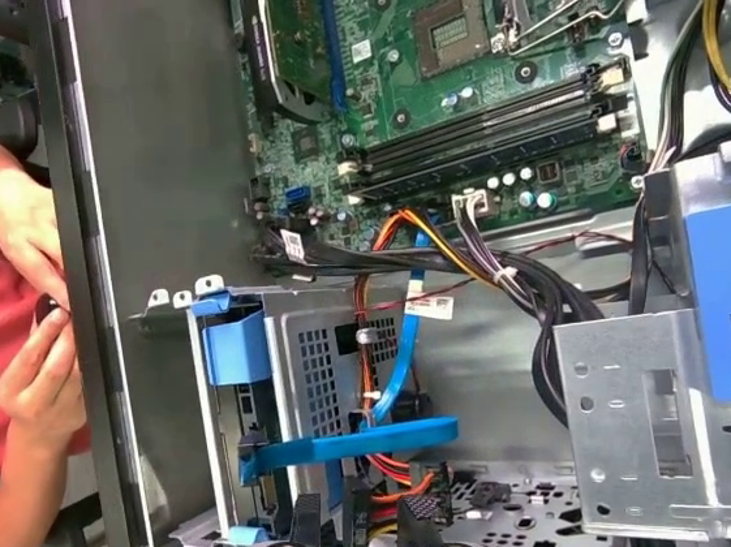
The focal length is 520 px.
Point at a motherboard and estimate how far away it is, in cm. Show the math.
Position in the image: (387, 104)
Endpoints: (248, 124), (637, 124)
Size in pixels = 637 - 248 = 389 px
Real size: about 25.3 cm
Distance from the camera = focal length * real size / size in pixels = 520 * 25.3 / 389 = 33.8 cm
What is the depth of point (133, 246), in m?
0.267
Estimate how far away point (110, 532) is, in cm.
25.1
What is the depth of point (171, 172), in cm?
30.5
